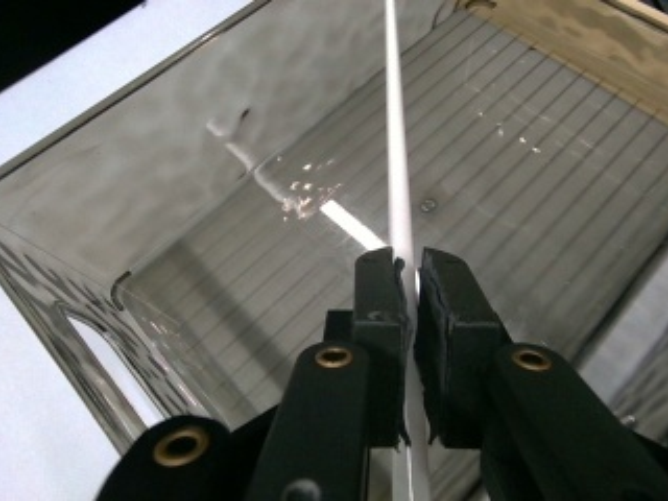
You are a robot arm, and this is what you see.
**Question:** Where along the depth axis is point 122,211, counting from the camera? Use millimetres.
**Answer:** 184 mm

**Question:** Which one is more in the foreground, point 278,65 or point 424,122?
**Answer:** point 278,65

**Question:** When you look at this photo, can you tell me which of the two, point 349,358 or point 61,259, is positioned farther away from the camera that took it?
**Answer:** point 61,259

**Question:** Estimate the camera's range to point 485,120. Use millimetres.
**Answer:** 220 mm

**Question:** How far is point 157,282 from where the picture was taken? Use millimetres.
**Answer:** 207 mm

